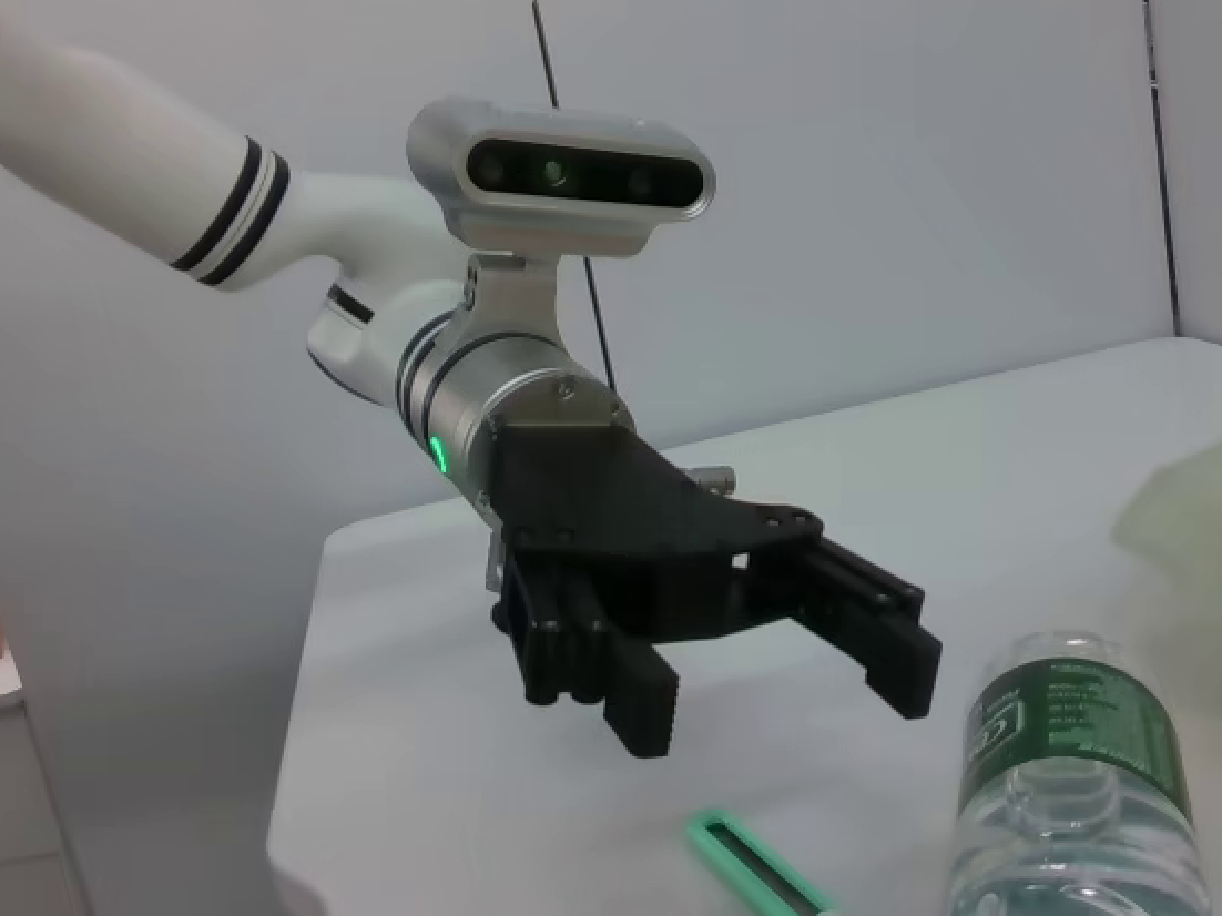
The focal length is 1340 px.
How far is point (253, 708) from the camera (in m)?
0.868
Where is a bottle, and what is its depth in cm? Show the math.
Location: (1076, 810)
Edges: (963, 774), (1183, 774)
Apparent size = 1183 - 963 = 220 px
Actual size ≈ 5.4 cm
Depth = focal length * actual size / apparent size = 1340 * 5.4 / 220 = 32.9 cm
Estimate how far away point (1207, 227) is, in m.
0.900
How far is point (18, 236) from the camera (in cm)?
78.0
